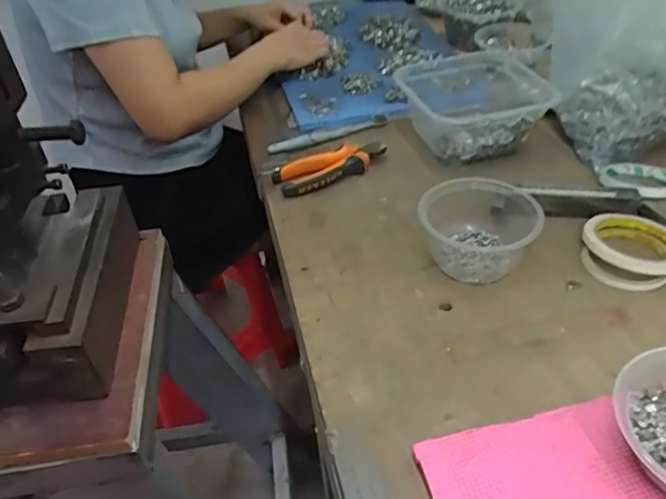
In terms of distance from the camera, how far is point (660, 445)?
375 millimetres

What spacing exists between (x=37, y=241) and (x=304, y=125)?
0.39m

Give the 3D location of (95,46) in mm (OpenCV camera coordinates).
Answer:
(-316, -271, 745)

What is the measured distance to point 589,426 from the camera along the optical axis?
1.357 ft

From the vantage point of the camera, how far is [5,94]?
0.45 m

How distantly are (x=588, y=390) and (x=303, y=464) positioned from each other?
2.259 feet

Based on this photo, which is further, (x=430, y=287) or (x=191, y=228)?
(x=191, y=228)

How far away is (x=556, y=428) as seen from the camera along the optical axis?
0.42 meters

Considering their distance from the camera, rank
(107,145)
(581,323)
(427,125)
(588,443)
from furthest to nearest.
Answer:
(107,145) > (427,125) > (581,323) > (588,443)

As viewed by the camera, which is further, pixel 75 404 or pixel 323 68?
pixel 323 68

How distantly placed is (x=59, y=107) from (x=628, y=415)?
83.8 cm

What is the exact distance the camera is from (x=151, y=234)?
69.1cm

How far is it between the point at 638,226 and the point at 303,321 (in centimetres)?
36.9

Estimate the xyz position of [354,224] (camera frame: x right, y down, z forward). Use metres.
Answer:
(0.024, -0.028, 0.630)

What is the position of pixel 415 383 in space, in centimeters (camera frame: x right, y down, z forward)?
(6.9, 11.3, 46.9)

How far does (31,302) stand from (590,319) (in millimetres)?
493

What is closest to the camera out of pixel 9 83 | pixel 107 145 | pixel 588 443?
pixel 588 443

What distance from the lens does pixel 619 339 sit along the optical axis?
48.7 cm

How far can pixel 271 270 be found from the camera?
1.45m

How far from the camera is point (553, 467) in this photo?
393mm

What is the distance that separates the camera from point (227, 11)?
36.07 inches

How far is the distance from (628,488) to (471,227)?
0.940 ft
